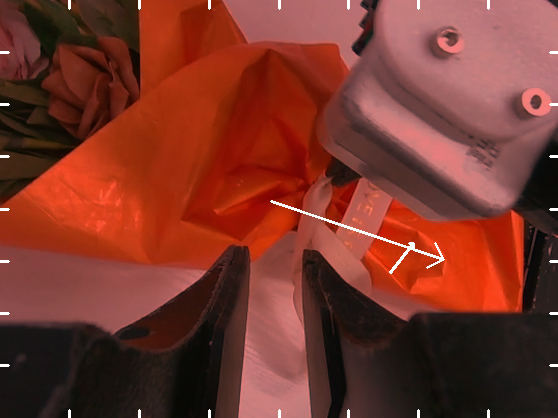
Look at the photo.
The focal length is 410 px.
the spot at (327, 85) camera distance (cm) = 24
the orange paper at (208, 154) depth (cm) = 19
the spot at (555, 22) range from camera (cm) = 7
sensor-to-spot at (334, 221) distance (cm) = 26
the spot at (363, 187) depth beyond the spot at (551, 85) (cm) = 19
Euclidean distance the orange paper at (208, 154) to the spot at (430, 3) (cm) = 14
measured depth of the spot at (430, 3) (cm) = 7
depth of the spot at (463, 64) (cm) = 7
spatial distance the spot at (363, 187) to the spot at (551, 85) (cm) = 19
